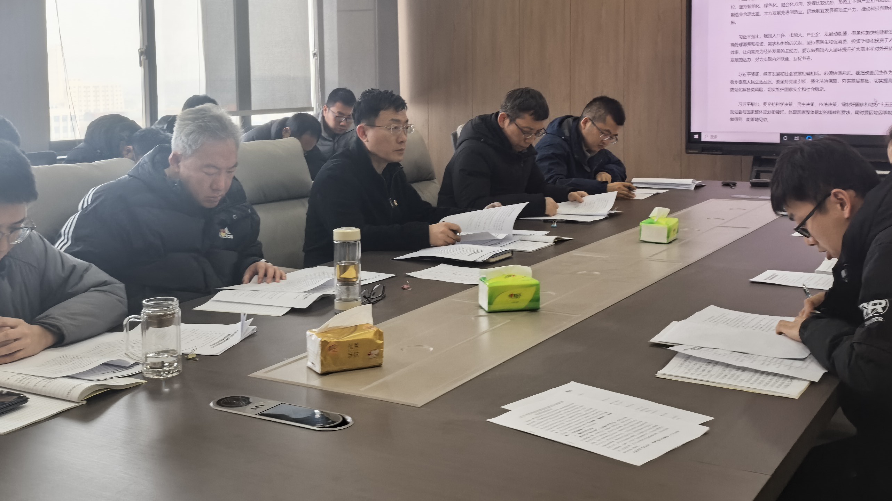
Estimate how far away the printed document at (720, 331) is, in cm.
221.3
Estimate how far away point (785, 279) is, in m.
2.83
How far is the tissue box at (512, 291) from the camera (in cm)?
254.1
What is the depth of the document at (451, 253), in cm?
320.0
